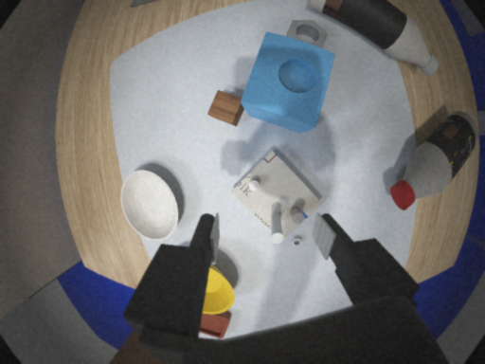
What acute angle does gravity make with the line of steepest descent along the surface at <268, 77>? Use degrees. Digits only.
90
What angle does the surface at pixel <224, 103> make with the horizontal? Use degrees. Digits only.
0
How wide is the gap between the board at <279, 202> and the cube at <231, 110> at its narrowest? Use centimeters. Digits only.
4
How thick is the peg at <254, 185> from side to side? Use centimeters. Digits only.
1
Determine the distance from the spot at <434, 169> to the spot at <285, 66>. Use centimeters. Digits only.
17
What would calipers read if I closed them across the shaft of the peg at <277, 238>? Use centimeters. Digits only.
1
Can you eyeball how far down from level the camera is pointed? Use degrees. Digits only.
76
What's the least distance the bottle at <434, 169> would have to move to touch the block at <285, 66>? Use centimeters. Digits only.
11
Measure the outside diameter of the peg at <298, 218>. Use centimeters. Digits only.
1
